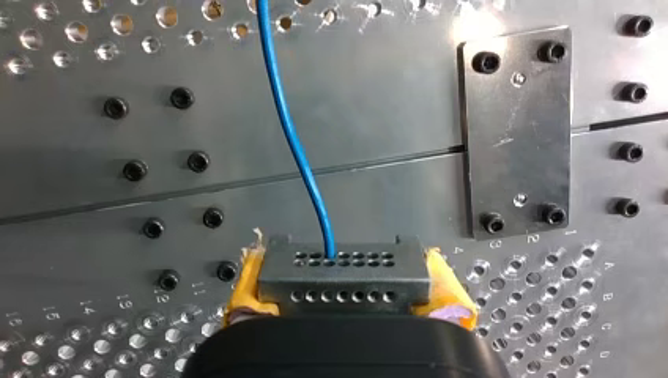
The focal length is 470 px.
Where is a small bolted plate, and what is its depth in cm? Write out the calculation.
Pixel: (514, 98)
Edge pixels: (514, 36), (524, 234)
Apparent size = √((524 - 514)² + (234 - 36)²) = 198 px
Actual size ≈ 9.8 cm
Distance = focal length × actual size / apparent size = 470 × 9.8 / 198 = 23.3 cm
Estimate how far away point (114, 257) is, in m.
0.244
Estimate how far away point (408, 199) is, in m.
0.242
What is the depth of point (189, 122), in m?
0.223
